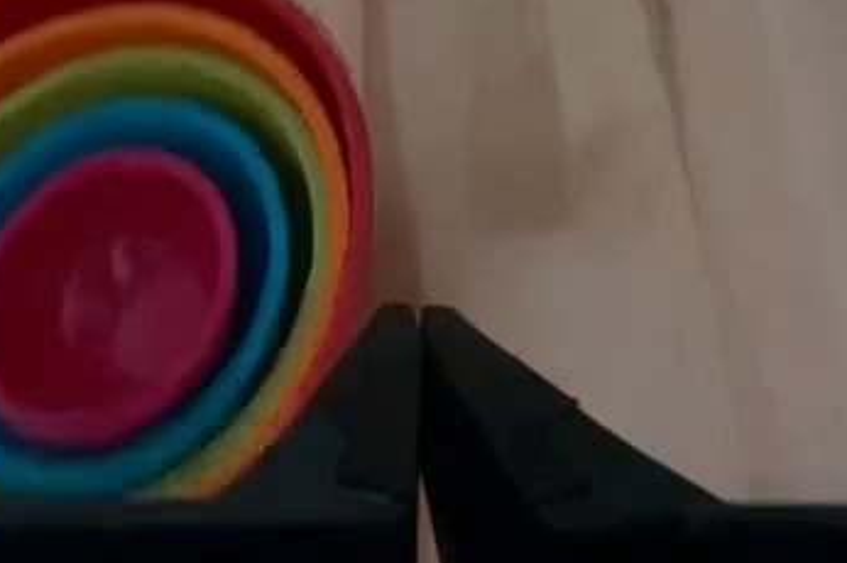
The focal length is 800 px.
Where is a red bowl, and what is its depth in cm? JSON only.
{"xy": [104, 294], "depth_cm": 32.6}
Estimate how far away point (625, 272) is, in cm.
31.3
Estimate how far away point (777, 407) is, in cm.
27.8
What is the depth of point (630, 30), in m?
0.354
